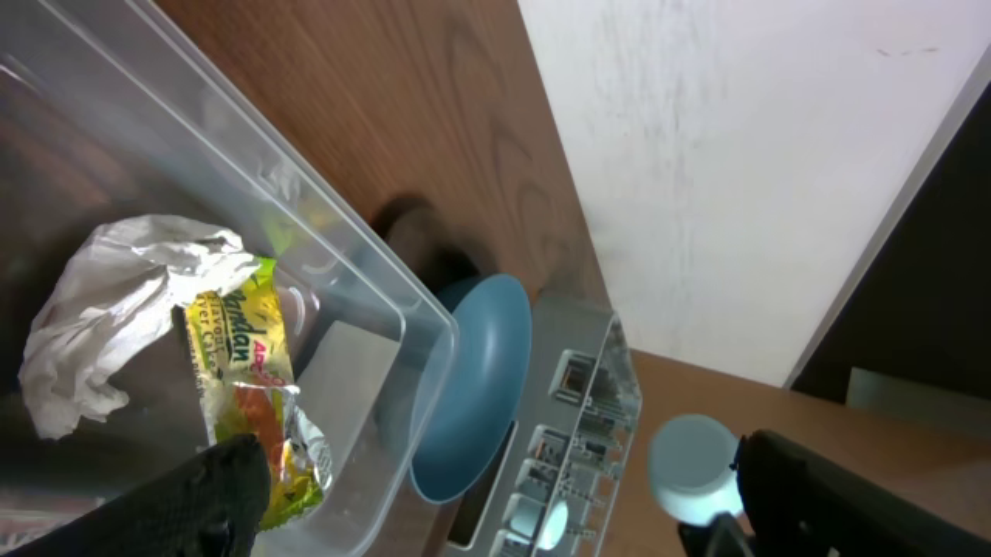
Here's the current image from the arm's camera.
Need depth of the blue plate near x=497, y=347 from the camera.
Around 51.7 centimeters.
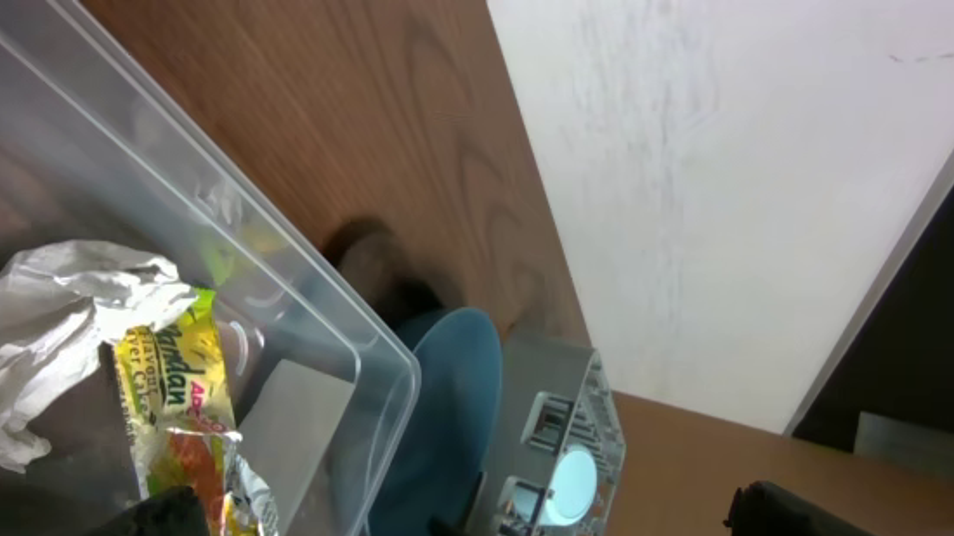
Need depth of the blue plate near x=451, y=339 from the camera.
Around 47.7 centimeters.
